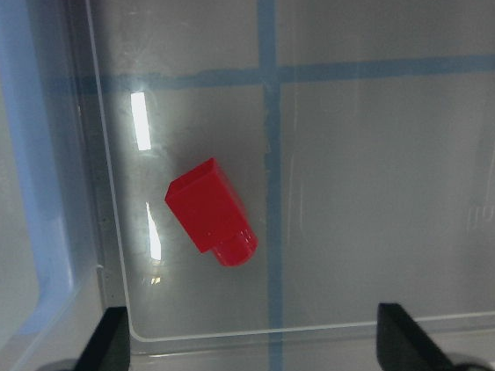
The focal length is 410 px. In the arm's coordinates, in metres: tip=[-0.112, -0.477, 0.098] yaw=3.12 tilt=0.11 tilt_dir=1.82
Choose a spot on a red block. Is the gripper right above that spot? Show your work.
Red block: at (203, 200)
Where the gripper would land: (239, 250)
Offset right in the picture ≈ -0.018 m
Offset up in the picture ≈ 0.030 m
Picture right, in the arm's axes = (cos(yaw), sin(yaw)) = (cos(3.12), sin(3.12)) = (-1.000, 0.022)
Picture up, in the arm's axes = (-sin(yaw), cos(yaw)) = (-0.022, -1.000)
Move = offset right · picture right + offset up · picture up = -0.018 · (-1.000, 0.022) + 0.030 · (-0.022, -1.000) = (0.017, -0.030) m
Target = tip + move = (-0.112, -0.477) + (0.017, -0.030) = (-0.095, -0.507) m
Length of the move = √(0.017² + (-0.030)²) = 0.034 m
Lined up (within 0.02 m)? 0.034 ≥ 0.02, so no
